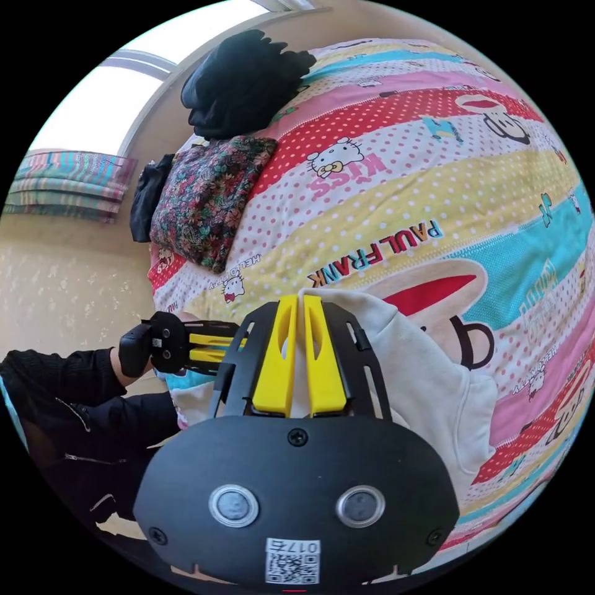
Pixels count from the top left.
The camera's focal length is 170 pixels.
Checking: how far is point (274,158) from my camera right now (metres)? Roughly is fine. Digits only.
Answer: 0.29
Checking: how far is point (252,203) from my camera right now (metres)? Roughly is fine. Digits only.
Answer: 0.31
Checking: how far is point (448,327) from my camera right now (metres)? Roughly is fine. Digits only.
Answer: 0.17
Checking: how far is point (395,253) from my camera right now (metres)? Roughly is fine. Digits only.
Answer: 0.20
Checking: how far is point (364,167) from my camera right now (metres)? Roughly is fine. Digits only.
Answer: 0.21
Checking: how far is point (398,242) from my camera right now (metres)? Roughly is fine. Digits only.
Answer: 0.19
